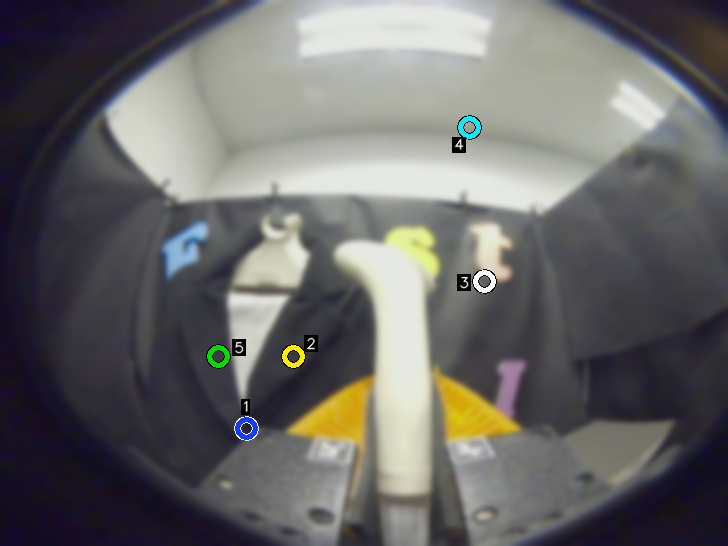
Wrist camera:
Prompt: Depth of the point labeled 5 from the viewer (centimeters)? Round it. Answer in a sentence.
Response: From the lens, the point labeled 5 is about 23 cm away.

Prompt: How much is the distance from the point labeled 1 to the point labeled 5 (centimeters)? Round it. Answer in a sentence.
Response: The direct distance between the point labeled 1 and the point labeled 5 works out to 10 cm.

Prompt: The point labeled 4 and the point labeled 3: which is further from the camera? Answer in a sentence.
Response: In terms of distance to the camera, between the point labeled 4 and the point labeled 3 the larger belongs to the point labeled 4.

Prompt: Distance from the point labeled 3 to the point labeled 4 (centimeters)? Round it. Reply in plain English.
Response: Straight-line distance, the point labeled 4 to the point labeled 3: 162 cm.

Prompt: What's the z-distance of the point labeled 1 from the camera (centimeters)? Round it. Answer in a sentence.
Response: Seen from the camera, the point labeled 1 lies at a depth of 18 cm.

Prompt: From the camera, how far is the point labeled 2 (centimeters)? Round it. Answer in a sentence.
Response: The camera sees the point labeled 2 at a depth of 23 cm.

